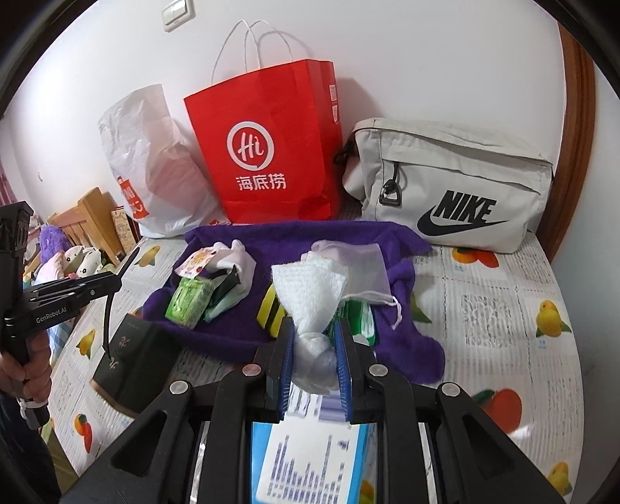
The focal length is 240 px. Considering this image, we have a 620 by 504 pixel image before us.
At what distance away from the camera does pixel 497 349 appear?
0.204 meters

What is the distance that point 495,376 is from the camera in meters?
0.183

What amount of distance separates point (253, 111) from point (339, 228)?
0.718 ft

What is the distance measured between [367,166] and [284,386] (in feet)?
1.055

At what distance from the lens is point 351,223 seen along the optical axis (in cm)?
34.4

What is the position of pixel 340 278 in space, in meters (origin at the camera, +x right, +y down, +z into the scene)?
(0.015, 0.009, 0.139)

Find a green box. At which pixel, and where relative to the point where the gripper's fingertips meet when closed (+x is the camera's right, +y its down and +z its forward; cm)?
(190, 302), offset (-16.2, 1.4, 14.6)

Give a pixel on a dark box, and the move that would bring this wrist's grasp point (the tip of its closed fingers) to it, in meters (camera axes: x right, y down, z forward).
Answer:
[136, 357], offset (-0.201, 0.068, 0.066)

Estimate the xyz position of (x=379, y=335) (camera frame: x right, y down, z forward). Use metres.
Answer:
(0.064, 0.070, 0.221)

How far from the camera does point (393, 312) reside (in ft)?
0.764

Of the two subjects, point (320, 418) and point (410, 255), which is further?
point (410, 255)

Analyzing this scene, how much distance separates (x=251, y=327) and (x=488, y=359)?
0.933 ft

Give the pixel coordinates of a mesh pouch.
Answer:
(360, 268)

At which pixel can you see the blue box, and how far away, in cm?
(310,458), 12.6 cm

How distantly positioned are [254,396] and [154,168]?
1.418ft

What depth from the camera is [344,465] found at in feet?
0.393

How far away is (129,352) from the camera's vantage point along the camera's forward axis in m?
0.198

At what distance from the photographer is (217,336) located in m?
0.236

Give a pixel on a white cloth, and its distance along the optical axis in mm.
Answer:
[310,295], 123 mm

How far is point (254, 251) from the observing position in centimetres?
37.7

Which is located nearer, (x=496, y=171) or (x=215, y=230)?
(x=496, y=171)

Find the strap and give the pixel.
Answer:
(107, 316)

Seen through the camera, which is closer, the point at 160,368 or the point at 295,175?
the point at 160,368
